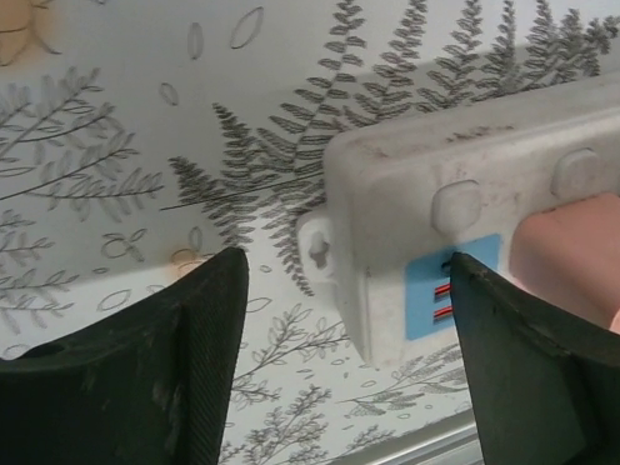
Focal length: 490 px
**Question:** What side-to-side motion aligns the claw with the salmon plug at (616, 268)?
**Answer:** right: 7.1 centimeters

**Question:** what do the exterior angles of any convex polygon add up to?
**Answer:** They always add up to 360 degrees, taking one at each vertex.

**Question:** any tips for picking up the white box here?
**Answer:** Grip it by its solid sides and keep the fingers off the pinkish part and the blue panel.

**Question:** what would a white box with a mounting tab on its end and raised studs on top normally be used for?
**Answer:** housing electrical parts or wiring

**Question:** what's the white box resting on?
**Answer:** a light surface with a leafy print

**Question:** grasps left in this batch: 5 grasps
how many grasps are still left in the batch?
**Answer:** 5 grasps

